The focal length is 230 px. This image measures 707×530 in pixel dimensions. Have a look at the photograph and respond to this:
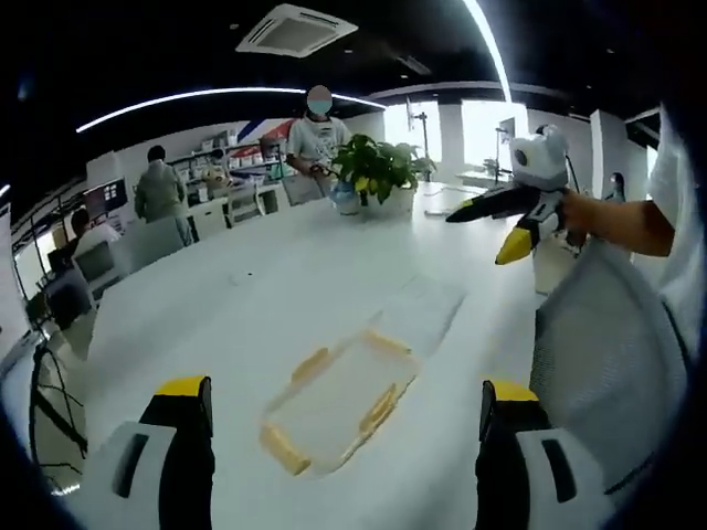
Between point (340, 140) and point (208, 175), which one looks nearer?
point (340, 140)

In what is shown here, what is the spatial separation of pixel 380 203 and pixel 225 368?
0.71 meters

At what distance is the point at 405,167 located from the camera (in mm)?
758

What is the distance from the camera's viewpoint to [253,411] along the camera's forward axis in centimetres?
21.7

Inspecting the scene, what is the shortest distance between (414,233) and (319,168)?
106.7 centimetres

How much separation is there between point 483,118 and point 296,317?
19.475 ft

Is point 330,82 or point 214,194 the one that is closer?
point 214,194

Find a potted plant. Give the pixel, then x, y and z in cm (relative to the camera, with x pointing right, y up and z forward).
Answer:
[376,171], at (9.2, 35.6, 75.7)

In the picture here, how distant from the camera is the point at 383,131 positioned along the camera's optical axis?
5.70 metres

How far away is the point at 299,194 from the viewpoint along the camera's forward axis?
5.895ft

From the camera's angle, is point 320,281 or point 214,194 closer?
point 320,281

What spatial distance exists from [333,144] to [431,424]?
181.0cm

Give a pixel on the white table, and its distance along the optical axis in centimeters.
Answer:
(222, 321), 37.5 centimeters

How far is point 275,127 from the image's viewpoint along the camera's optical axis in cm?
524.3

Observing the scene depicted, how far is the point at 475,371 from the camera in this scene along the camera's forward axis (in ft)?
0.78

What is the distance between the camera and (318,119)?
1.48 m

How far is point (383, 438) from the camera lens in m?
0.18

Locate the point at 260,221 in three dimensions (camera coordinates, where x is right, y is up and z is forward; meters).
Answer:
(-0.434, 0.254, 1.057)

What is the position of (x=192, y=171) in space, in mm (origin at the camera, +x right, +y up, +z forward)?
(-3682, 2395, 4186)
